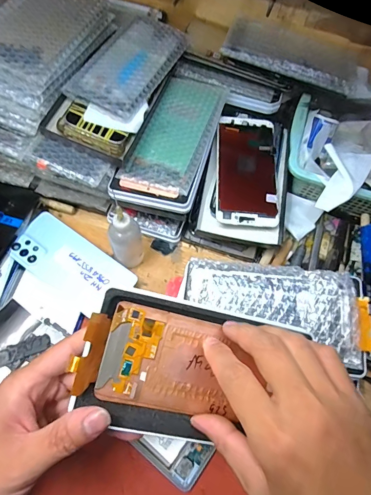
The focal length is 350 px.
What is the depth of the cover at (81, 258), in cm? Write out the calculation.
Opposite edges: (36, 217), (131, 289)
Actual size ≈ 14.4 cm
Size in the image = sqrt((131 - 36)^2 + (289 - 217)^2) = 119 px
Depth = focal length * actual size / size in the image = 350 * 14.4 / 119 = 42.4 cm
